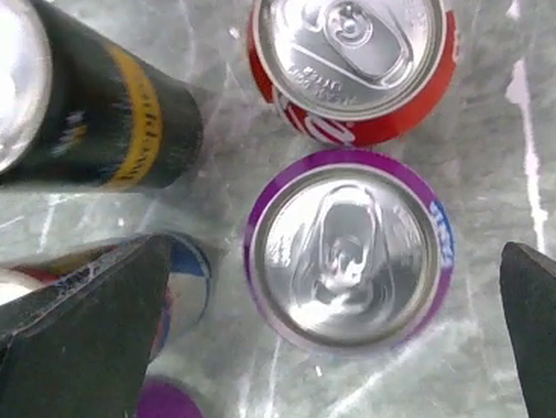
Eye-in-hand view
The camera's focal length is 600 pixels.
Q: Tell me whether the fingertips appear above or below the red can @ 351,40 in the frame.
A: Below.
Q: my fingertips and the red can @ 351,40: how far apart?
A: 0.060 metres.
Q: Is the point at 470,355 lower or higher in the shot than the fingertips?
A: Lower.
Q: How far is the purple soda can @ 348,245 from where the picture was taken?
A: 0.167 metres.
